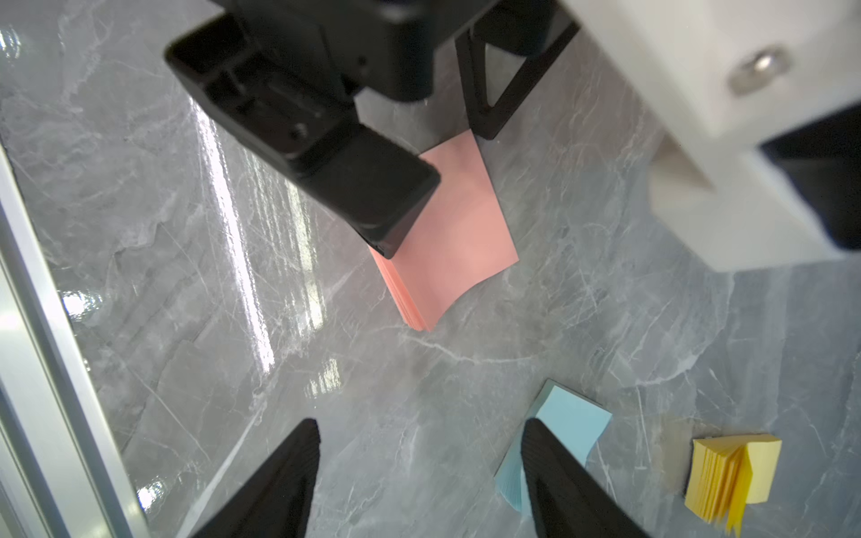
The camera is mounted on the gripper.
* **sensor-to-curled pink sheet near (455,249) distance:** 17.4 cm.
* **the curled pink sheet offset above or below gripper aim (wrist camera):** 1.6 cm up.
* **the curled pink sheet left-right relation to gripper:** Right.
